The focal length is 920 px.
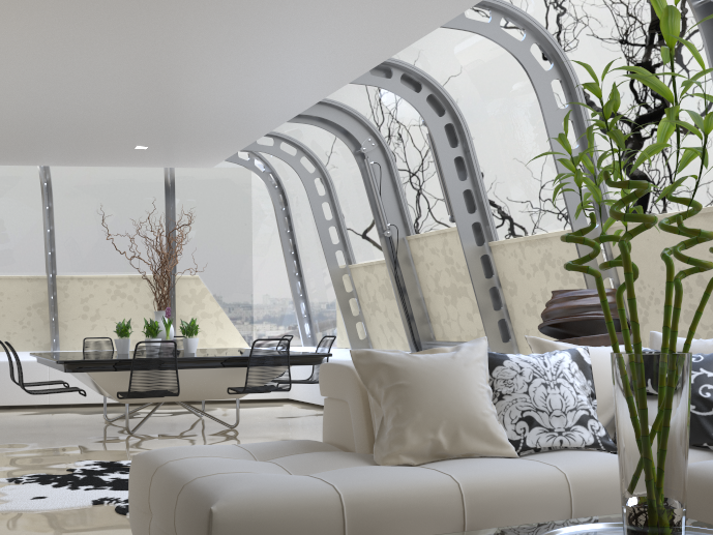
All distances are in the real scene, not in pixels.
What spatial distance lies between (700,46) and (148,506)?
419 centimetres

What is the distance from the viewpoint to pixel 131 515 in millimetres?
3945

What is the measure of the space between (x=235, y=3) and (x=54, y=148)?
483 centimetres

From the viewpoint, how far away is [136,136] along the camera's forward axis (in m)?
9.02

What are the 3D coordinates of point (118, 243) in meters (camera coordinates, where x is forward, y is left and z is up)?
(12.08, 3.14, 0.31)

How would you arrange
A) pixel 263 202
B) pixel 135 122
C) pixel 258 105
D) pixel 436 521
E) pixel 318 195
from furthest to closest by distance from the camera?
pixel 263 202, pixel 318 195, pixel 135 122, pixel 258 105, pixel 436 521

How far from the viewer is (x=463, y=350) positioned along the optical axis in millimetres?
3864

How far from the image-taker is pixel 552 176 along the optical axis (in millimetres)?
7195

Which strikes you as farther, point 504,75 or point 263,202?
point 263,202

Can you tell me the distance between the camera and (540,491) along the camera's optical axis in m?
3.33

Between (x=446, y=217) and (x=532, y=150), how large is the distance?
5.24 feet

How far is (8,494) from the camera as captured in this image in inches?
218

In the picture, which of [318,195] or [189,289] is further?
[189,289]

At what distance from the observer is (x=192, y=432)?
8857 mm

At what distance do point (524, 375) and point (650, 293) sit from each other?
2.93 m

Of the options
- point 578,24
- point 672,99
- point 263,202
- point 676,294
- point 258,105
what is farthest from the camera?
point 263,202

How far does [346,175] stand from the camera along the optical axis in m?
10.4

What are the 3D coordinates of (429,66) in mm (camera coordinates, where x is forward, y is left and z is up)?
(7756, -611, 1671)

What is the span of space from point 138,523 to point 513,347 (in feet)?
16.3

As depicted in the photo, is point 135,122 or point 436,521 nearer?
point 436,521

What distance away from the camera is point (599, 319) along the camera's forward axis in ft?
18.4

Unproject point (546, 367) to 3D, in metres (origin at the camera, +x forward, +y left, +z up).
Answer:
(3.92, -0.81, -0.43)

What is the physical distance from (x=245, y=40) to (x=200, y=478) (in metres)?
3.63
